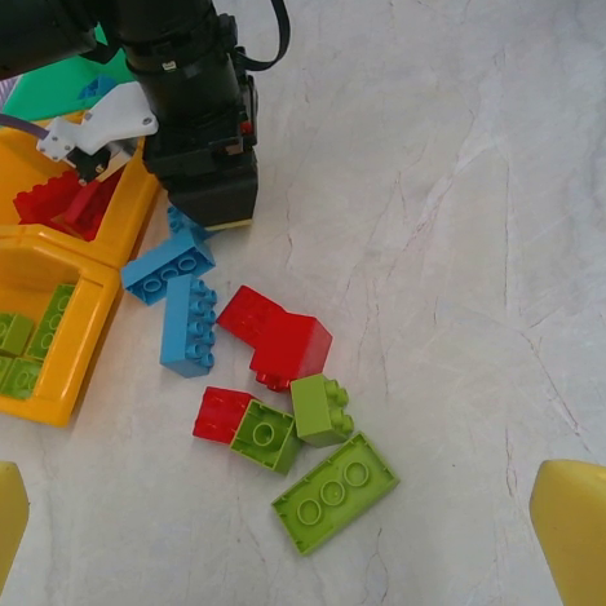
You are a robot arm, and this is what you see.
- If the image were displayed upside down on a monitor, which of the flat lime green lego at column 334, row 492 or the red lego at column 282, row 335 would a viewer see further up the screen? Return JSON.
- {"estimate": "the flat lime green lego"}
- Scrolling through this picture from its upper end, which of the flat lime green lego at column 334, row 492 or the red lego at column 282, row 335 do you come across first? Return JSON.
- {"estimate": "the red lego"}
